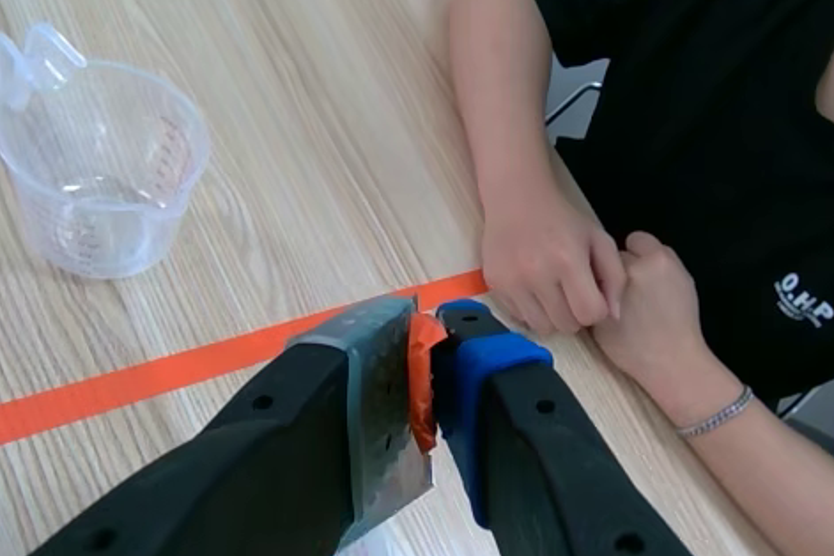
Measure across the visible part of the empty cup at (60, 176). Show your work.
True size ≈ 11.0 cm
Opposite edges: (29, 248), (112, 62)
Size in the image = sqrt((112 - 29)^2 + (248 - 62)^2) = 204 px
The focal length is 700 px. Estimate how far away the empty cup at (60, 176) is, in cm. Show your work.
Distance from the camera = focal length * true size / size in the image = 700 * 11.0 / 204 = 37.7 cm
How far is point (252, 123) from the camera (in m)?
0.484
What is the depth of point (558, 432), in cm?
8.5
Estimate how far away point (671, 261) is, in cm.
53.2
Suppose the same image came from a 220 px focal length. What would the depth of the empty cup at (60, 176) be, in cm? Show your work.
Distance from the camera = focal length * true size / size in the image = 220 * 11.0 / 204 = 11.9 cm
